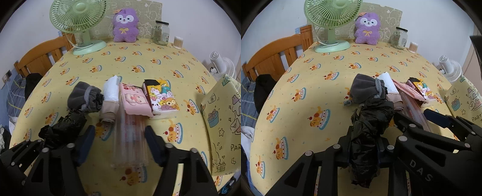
Has the cartoon tissue pack at <162, 97> got more than 20 centimeters of space between it and the camera? Return a boolean. False
Is the separation between the yellow cake-print tablecloth at <150, 66> and the camera under 30 centimeters? Return a boolean. True
Who is nearer to the camera, the white roll at <111, 89> or the beige roll at <108, 111>? The beige roll, I think.
